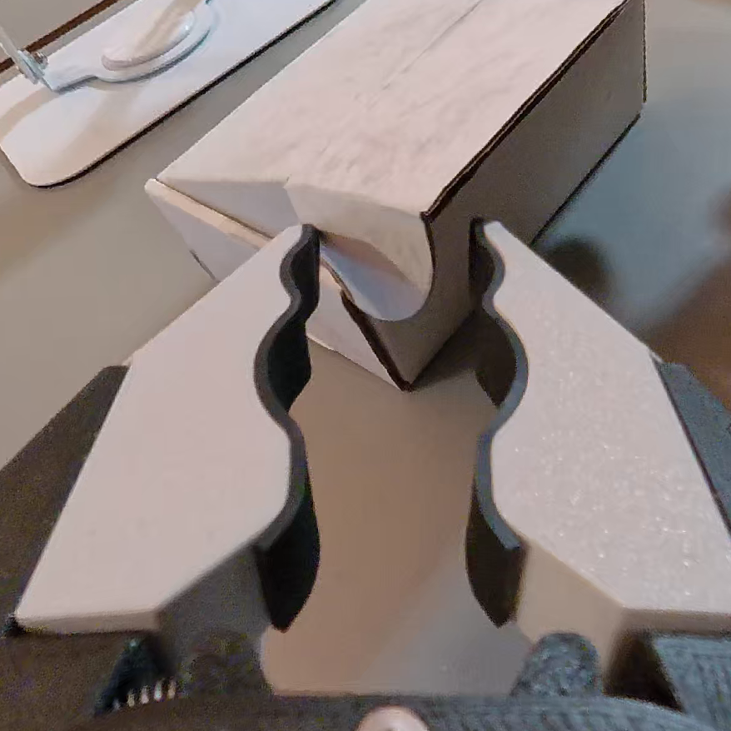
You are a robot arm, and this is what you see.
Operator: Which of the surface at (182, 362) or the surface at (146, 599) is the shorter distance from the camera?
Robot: the surface at (146, 599)
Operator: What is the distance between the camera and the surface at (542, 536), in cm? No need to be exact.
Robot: 7 centimeters
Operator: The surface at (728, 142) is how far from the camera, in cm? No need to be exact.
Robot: 23 centimeters
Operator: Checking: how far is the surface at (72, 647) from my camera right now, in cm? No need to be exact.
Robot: 7 centimeters
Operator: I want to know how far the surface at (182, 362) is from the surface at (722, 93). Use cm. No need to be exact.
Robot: 24 centimeters
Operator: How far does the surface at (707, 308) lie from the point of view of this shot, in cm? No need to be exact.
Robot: 20 centimeters
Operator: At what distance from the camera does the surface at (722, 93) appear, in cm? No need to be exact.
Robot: 24 centimeters
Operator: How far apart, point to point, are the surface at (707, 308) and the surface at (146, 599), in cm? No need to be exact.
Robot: 18 centimeters
